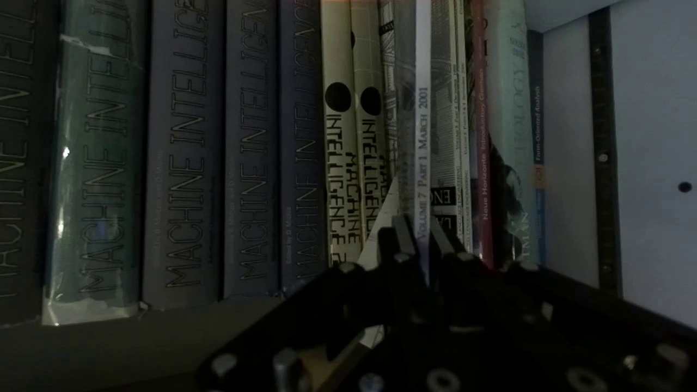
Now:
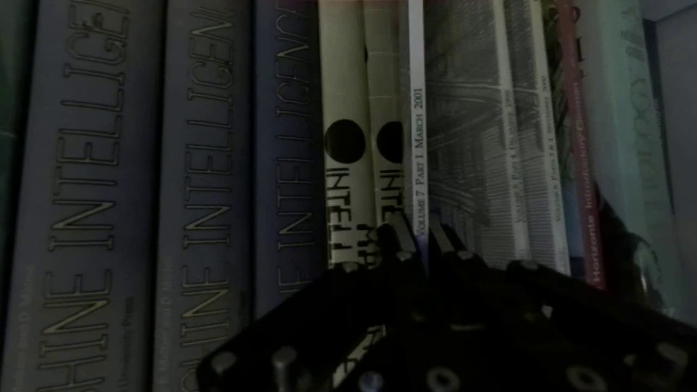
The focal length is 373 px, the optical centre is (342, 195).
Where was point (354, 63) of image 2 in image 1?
[344, 44]
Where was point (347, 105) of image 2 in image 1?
[340, 72]
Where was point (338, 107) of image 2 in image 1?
[334, 73]
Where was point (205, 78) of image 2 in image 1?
[252, 45]
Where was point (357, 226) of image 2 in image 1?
[346, 153]
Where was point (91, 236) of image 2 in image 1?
[191, 137]
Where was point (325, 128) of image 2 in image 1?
[325, 87]
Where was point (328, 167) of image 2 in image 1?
[327, 114]
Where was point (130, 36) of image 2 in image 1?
[210, 14]
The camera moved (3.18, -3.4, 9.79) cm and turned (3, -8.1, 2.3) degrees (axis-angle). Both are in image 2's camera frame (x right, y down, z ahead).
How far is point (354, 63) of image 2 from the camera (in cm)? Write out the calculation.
Same point in image 1: (344, 44)
Lens distortion: small
Corrected for the turn = (344, 44) rotated by (-3, 8.1, -2.3) degrees = (391, 64)
Shift in x = 391 - 354 = 37 px
Pixels from centre = 391 - 342 = 49 px
Depth = (focal length * move right - pixels from centre * move ahead) / shift = (373 * 3.18 - 49 * 9.79) / 37 = (1186.14 - 479.71) / 37 = 706.43 / 37 = 19.1 cm
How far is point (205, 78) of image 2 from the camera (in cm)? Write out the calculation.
Same point in image 1: (252, 45)
Lens distortion: small
Corrected for the turn = (252, 45) rotated by (-3, 8.1, -2.3) degrees = (302, 73)
Shift in x = 302 - 205 = 97 px
Pixels from centre = 302 - 342 = -40 px
Depth = (focal length * move right - pixels from centre * move ahead) / shift = (373 * 3.18 - (-40) * 9.79) / 97 = (1186.14 - (-391.6)) / 97 = 1577.74 / 97 = 16.3 cm
